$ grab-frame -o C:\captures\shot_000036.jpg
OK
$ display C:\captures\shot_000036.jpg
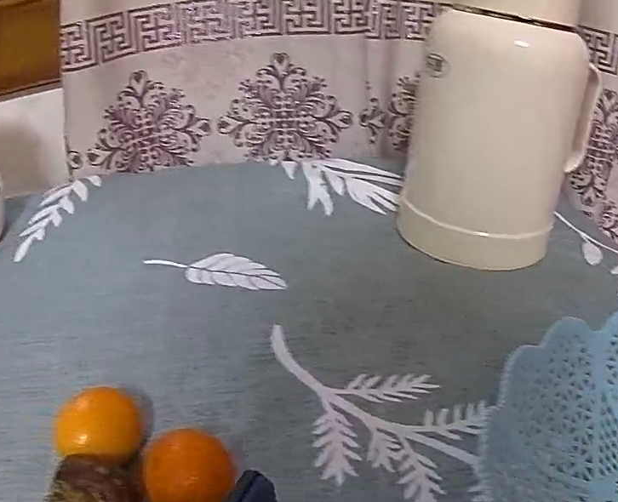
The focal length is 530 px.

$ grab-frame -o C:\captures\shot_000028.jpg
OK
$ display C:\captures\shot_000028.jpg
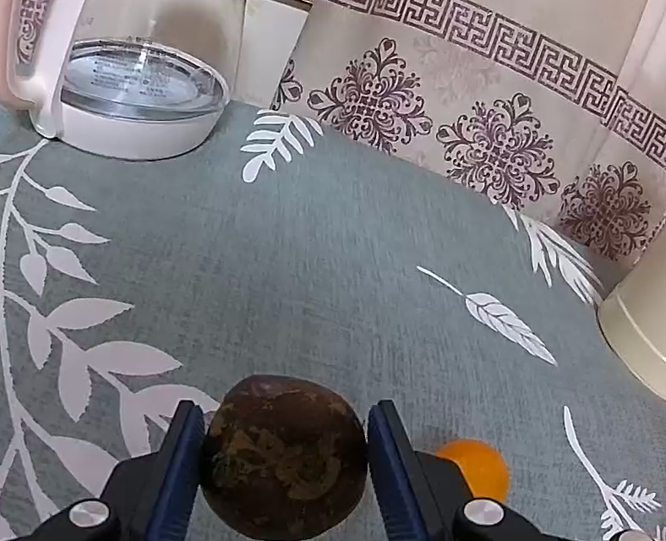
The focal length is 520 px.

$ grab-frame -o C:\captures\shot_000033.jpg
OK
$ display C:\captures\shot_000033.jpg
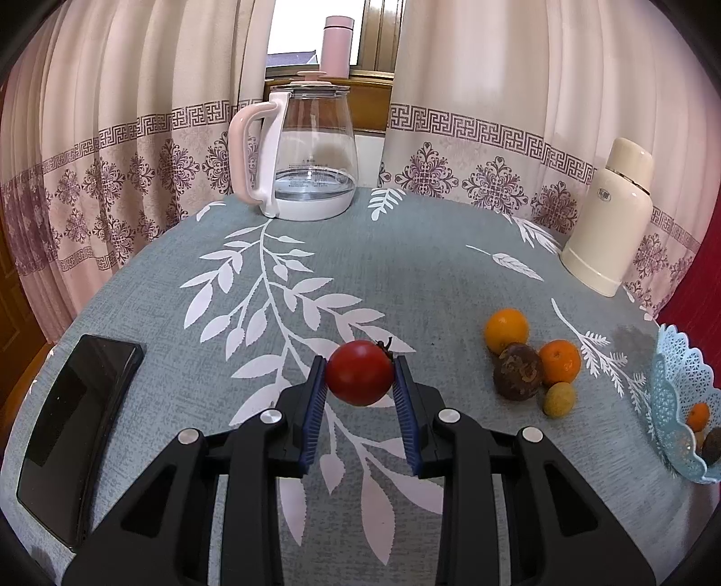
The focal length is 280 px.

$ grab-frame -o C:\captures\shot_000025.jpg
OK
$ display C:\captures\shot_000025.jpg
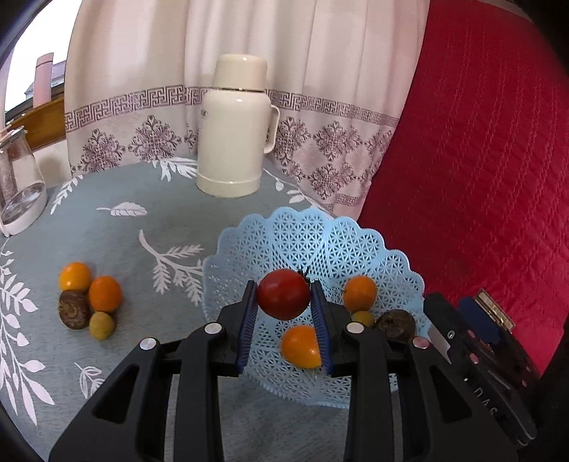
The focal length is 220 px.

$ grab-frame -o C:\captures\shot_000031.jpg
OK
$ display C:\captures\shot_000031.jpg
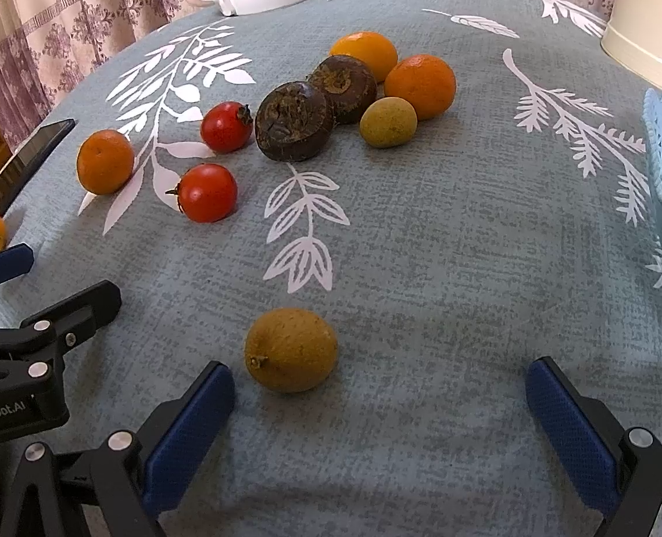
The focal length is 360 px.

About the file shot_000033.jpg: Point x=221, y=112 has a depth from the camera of 0.410 meters.
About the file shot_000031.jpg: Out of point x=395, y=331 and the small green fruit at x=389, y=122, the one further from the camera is the small green fruit at x=389, y=122.
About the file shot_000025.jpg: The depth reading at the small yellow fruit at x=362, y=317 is 0.186 meters.
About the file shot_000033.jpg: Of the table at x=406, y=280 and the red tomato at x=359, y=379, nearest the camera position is the red tomato.
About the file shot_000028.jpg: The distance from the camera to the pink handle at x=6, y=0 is 0.211 meters.
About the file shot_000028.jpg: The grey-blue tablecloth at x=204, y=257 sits 0.267 meters from the camera.
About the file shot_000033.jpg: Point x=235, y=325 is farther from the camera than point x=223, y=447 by 0.127 meters.
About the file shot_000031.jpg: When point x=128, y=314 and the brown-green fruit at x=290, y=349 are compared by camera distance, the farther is point x=128, y=314.
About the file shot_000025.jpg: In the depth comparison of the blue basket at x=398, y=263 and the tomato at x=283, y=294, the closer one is the tomato.
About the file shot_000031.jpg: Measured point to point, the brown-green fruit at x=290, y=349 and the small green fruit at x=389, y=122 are 0.115 meters apart.
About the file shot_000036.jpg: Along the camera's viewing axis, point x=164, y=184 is 0.499 meters out.
